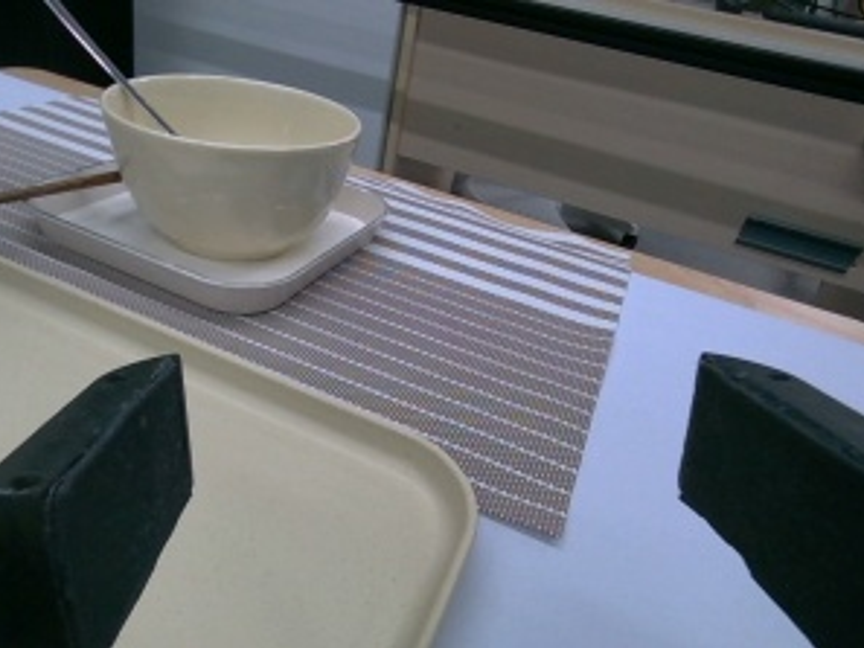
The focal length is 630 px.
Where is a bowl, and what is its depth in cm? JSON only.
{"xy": [231, 181], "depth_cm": 26.4}
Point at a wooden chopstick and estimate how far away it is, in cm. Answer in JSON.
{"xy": [42, 193], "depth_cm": 31.2}
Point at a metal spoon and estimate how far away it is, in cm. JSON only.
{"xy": [114, 74], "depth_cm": 30.1}
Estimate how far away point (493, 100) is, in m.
1.357
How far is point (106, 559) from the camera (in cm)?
7.2
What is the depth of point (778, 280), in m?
1.318
